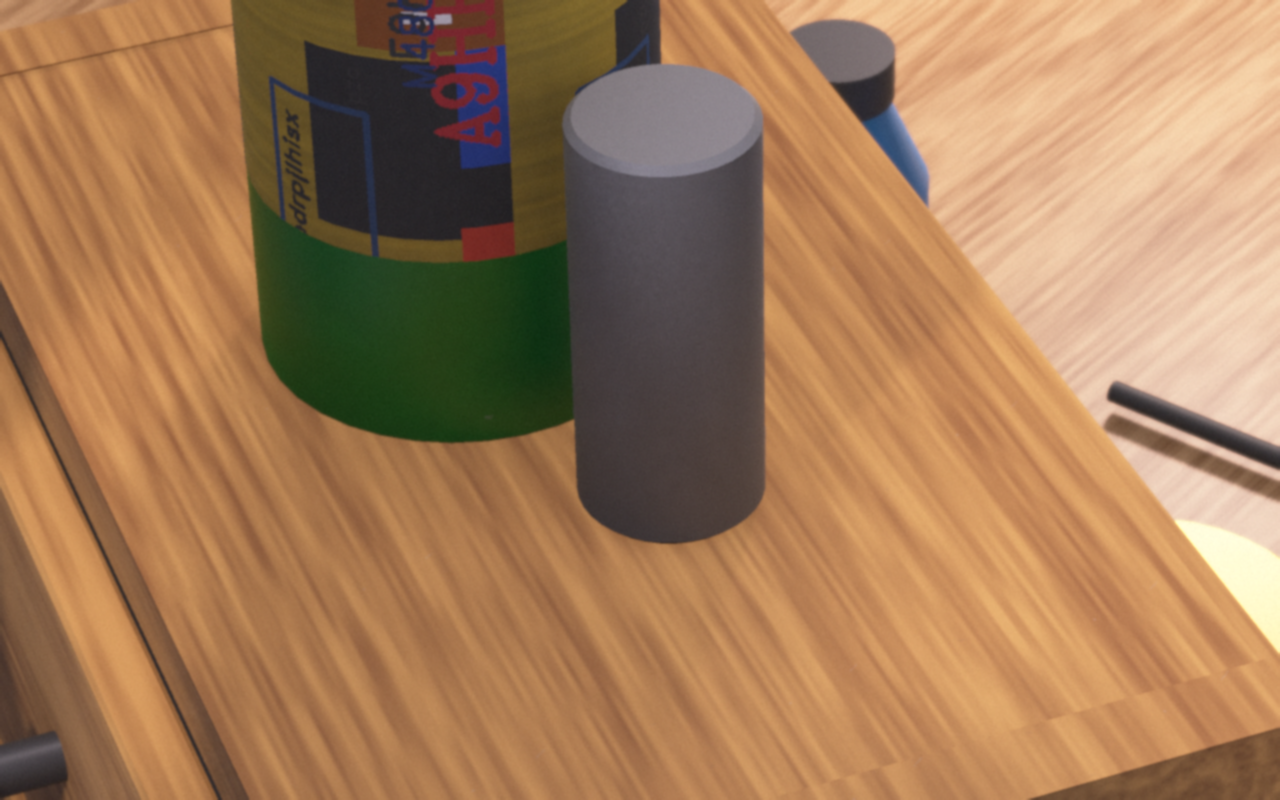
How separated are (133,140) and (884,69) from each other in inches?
11.50

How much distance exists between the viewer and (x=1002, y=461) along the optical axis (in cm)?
79.7

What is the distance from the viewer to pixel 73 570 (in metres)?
0.807

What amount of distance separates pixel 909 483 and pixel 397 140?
11.1cm

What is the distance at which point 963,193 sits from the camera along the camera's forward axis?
1.310m

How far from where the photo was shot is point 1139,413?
121.6 cm

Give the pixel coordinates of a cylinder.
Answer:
(666,301)

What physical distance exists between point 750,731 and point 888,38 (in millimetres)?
427

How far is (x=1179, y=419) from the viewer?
47.53 inches

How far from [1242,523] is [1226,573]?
0.767ft

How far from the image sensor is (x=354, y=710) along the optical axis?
2.449 feet

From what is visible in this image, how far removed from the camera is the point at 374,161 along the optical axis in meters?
0.770

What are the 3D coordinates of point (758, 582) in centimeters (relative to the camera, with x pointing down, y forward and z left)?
(3.2, 77.1, -2.1)

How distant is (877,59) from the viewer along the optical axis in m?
1.131

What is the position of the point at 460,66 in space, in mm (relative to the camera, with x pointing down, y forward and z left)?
(-57, 756, 30)

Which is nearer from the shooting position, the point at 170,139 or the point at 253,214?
the point at 253,214

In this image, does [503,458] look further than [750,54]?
No
